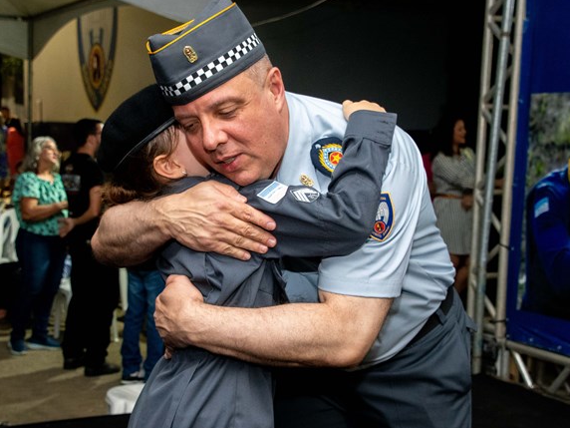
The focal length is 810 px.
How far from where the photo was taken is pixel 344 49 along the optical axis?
22.5 ft

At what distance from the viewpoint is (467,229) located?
224 inches

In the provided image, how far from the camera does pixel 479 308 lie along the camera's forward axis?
433cm

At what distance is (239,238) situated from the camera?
4.27 ft

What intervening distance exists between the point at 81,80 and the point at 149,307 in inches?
257

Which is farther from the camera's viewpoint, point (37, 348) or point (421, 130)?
point (421, 130)

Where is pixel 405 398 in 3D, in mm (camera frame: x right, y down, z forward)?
(233, 358, 1574)

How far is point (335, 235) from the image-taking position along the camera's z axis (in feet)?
4.31

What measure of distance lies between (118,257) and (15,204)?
3.92m

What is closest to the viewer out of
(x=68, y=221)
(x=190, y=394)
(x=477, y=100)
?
(x=190, y=394)

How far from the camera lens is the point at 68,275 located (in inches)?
239

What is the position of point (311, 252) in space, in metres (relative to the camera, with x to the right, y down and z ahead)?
(0.04, 0.06, 1.34)

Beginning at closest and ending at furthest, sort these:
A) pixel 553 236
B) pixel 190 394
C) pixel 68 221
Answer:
pixel 190 394, pixel 553 236, pixel 68 221

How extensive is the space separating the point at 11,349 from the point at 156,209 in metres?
4.48

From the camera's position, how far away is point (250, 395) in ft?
4.40

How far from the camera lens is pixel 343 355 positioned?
4.39 feet

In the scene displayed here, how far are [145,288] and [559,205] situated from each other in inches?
90.1

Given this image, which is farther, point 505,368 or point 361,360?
point 505,368

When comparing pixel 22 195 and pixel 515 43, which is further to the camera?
pixel 22 195

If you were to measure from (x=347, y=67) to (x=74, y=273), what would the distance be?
10.2 ft

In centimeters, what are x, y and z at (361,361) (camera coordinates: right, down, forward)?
(13, 26, 142)

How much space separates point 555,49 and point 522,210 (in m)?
0.82

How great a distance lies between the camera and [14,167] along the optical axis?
1098 centimetres
